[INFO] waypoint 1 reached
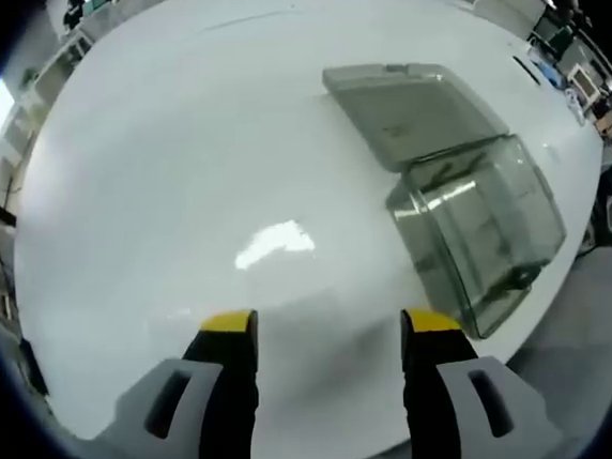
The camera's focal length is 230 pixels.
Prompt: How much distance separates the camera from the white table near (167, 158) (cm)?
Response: The camera sees the white table near (167, 158) at a depth of 17.2 cm.

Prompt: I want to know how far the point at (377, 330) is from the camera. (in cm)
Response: Along the camera's viewing axis, the point at (377, 330) is 13.8 cm out.

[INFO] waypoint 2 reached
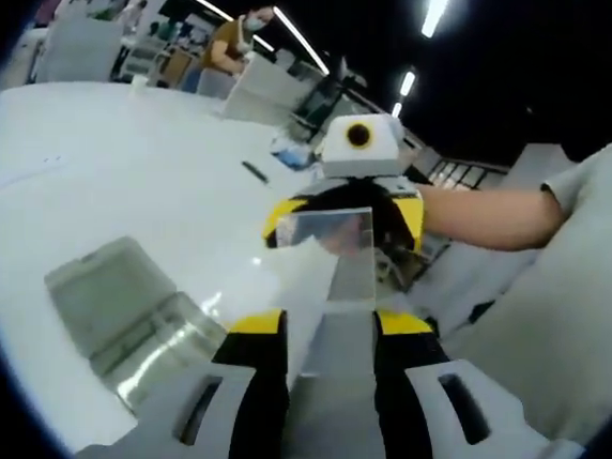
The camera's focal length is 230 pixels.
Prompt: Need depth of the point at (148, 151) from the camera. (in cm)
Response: Along the camera's viewing axis, the point at (148, 151) is 45.8 cm out.

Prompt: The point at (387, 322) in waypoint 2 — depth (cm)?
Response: The point at (387, 322) in waypoint 2 has a depth from the camera of 9.1 cm.

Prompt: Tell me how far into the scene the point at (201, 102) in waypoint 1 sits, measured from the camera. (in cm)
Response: The estimated depth of the point at (201, 102) in waypoint 1 from the camera is 19.0 cm.

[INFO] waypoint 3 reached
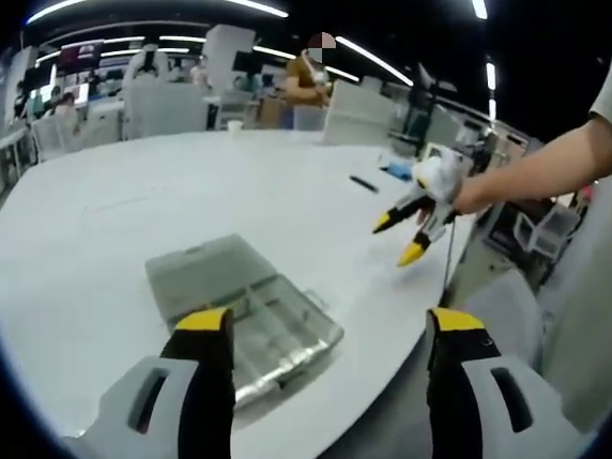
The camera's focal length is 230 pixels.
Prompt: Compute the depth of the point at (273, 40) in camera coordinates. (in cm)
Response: The point at (273, 40) has a depth from the camera of 380.9 cm.

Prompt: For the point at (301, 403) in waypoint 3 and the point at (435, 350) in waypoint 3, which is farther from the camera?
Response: Between the point at (435, 350) in waypoint 3 and the point at (301, 403) in waypoint 3, the one that lies farther from the camera is the point at (301, 403) in waypoint 3.

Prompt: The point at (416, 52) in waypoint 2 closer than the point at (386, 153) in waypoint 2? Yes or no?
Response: no

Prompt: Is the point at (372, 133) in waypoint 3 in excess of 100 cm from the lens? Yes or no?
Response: yes

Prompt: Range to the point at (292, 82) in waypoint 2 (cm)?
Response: The z-distance from the camera to the point at (292, 82) in waypoint 2 is 129.4 cm.

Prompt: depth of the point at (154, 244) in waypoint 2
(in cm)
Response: The z-distance from the camera to the point at (154, 244) in waypoint 2 is 31.4 cm.

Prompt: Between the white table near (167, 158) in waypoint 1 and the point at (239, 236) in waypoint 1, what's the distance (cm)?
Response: A straight line from the white table near (167, 158) in waypoint 1 to the point at (239, 236) in waypoint 1 would be 10.6 cm long.

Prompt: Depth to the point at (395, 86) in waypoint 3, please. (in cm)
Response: The distance between the lens and the point at (395, 86) in waypoint 3 is 419.1 cm.

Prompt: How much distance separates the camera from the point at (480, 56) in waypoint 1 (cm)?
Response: The point at (480, 56) in waypoint 1 lies at roughly 25.8 cm from the camera.

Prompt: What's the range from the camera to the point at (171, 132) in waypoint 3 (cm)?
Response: The point at (171, 132) in waypoint 3 has a depth from the camera of 108.5 cm.

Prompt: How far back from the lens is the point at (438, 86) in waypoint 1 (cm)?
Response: From where the picture was taken, the point at (438, 86) in waypoint 1 is about 18.6 cm away.

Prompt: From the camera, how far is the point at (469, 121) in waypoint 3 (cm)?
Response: The point at (469, 121) in waypoint 3 appears at a camera distance of 382.8 cm.

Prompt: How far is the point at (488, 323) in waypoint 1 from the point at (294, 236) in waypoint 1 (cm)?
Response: A string stretched from the point at (488, 323) in waypoint 1 to the point at (294, 236) in waypoint 1 would measure 14.2 cm.

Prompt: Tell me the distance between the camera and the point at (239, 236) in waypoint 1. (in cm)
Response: By my estimate, the point at (239, 236) in waypoint 1 is 15.4 cm from the camera.

